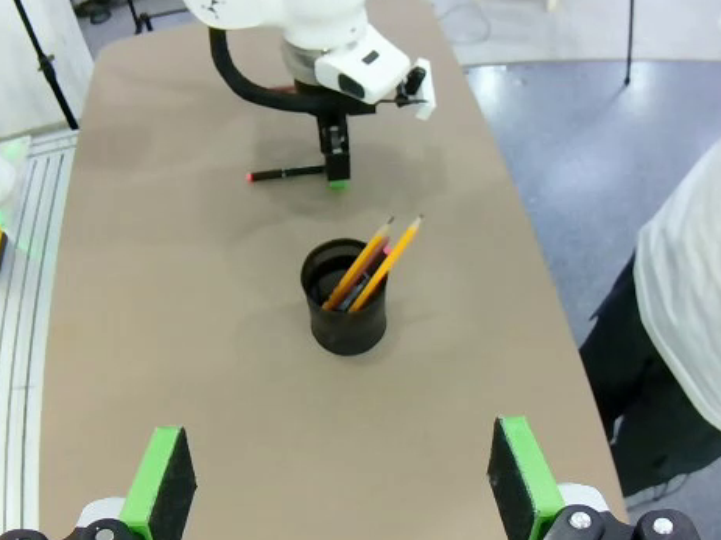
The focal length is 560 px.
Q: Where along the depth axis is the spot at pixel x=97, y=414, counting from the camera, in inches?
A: 21.8 inches
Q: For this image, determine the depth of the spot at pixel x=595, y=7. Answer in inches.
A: 101.9 inches
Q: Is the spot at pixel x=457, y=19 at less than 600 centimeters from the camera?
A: yes
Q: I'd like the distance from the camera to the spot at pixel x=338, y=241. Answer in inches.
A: 21.7 inches
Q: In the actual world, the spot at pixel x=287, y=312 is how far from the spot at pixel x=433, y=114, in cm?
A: 36.4 centimeters
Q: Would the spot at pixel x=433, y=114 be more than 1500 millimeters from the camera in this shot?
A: no
